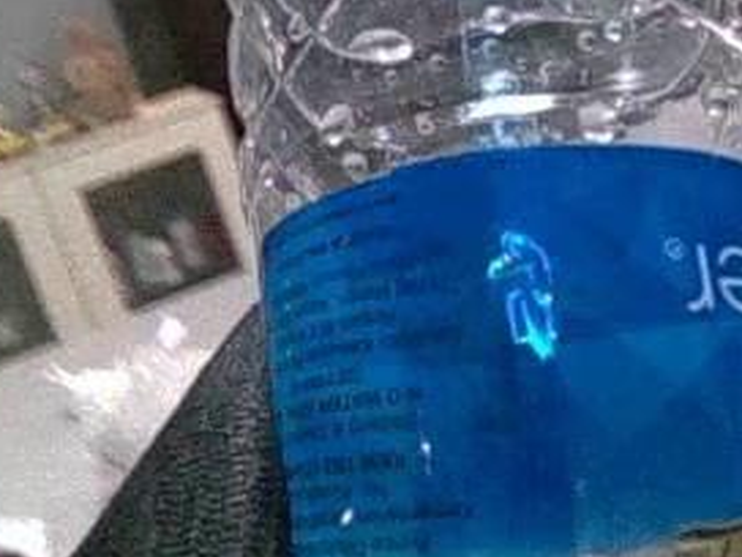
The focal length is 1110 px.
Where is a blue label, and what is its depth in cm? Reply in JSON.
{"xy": [544, 359], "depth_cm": 6.6}
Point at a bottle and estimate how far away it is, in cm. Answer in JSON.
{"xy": [508, 298], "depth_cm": 6.7}
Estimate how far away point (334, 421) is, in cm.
7.0
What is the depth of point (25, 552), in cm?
58.8
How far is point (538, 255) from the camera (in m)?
0.067
